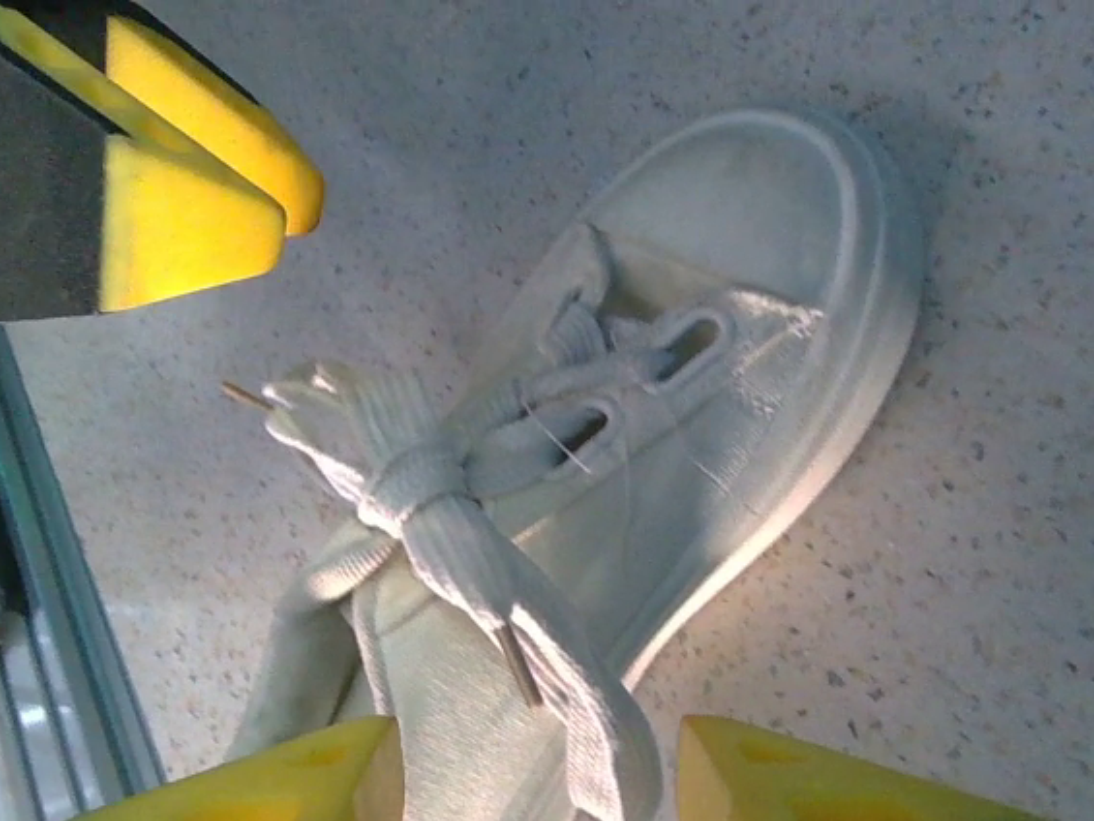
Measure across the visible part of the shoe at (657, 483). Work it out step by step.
Actual size ≈ 19.3 cm
Edge pixels: (233, 747), (913, 325)
Size in the image = √((913 - 233)² + (747 - 325)²) = 800 px
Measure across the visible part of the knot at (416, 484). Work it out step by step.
Actual size ≈ 2.3 cm
Edge pixels: (360, 520), (457, 459)
Size in the image = √((457 - 360)² + (520 - 459)²) = 115 px
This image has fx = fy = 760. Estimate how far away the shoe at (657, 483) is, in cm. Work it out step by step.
Distance from the camera = focal length · actual size / size in the image = 760 · 19.3 / 800 = 18.3 cm
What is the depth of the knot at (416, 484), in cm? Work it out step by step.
Distance from the camera = focal length · actual size / size in the image = 760 · 2.3 / 115 = 15.2 cm
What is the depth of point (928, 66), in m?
0.204
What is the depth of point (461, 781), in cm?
16.5
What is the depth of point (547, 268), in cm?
20.5
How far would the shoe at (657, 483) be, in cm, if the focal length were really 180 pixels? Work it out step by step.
Distance from the camera = focal length · actual size / size in the image = 180 · 19.3 / 800 = 4.3 cm
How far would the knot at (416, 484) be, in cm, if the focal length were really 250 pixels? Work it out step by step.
Distance from the camera = focal length · actual size / size in the image = 250 · 2.3 / 115 = 5.0 cm
